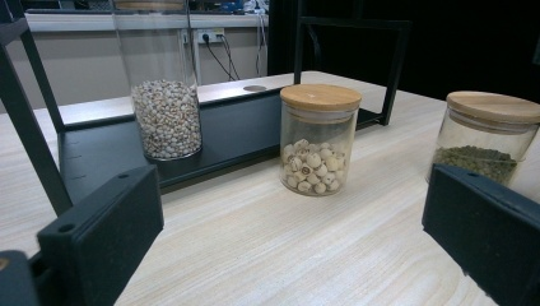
Question: depth of the tall jar @ column 166, row 96
Tell me briefly.
Answer: Looks like 10.7 inches.

Question: Tell me if the spot at pixel column 203, row 40 is nearer to the camera than 200 inches. (yes/no)
Answer: Yes

Question: distance camera the spot at pixel column 270, row 269
Answer in a sentence.
Answer: The spot at pixel column 270, row 269 sits about 7.4 inches away.

Question: Is the spot at pixel column 274, row 209 in excess of 20 inches from the lens? (yes/no)
Answer: No

Question: Camera distance of the spot at pixel column 369, row 75? Tell me briefly.
Answer: 42.9 inches from the camera.

